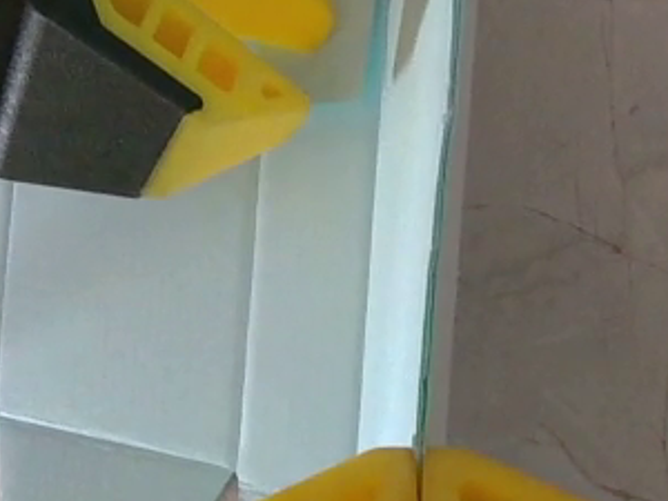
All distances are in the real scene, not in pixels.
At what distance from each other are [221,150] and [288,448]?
90 mm

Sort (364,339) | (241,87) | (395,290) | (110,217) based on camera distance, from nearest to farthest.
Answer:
(241,87) < (395,290) < (364,339) < (110,217)

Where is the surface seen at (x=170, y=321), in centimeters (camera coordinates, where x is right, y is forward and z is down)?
(-4.8, 26.6, 2.0)

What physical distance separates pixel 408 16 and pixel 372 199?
0.05m

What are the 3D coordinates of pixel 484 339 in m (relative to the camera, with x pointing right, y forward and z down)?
(0.036, 0.211, 0.021)

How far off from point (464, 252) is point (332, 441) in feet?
0.20

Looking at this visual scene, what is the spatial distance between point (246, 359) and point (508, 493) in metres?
0.17

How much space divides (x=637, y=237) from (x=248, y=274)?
10.9 cm

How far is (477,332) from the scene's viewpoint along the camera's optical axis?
21.2cm

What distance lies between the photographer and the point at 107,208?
0.28 metres

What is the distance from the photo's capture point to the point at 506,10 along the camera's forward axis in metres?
0.21

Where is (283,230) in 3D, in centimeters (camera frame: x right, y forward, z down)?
(-1.3, 24.4, -0.6)

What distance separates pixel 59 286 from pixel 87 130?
0.398ft

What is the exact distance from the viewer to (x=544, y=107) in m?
0.20

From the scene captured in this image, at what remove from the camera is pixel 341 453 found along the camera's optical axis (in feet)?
0.76

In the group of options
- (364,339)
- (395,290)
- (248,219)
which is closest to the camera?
(395,290)

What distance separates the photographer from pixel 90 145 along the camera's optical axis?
7.36 inches

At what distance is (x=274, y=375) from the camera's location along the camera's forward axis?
0.24 m

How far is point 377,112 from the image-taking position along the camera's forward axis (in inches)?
8.99

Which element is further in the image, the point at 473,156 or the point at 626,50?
the point at 473,156

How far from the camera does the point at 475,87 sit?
213mm

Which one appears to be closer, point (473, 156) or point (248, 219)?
point (473, 156)

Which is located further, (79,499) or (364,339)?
(79,499)
